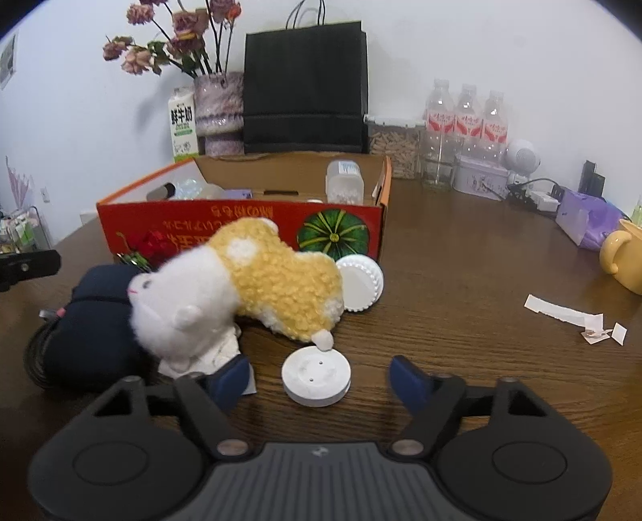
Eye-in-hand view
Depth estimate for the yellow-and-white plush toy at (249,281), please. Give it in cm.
Approximately 17.4 centimeters.
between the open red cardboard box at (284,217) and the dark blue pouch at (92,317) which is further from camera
The open red cardboard box is deeper.
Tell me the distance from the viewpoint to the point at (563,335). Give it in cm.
Around 19.6 centimeters.
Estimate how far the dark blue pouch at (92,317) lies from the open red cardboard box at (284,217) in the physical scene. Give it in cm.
Somewhere around 16.8 centimeters.
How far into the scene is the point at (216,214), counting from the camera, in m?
About 0.248 meters from the camera.
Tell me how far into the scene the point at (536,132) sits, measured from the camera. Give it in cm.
48.3 centimeters from the camera.
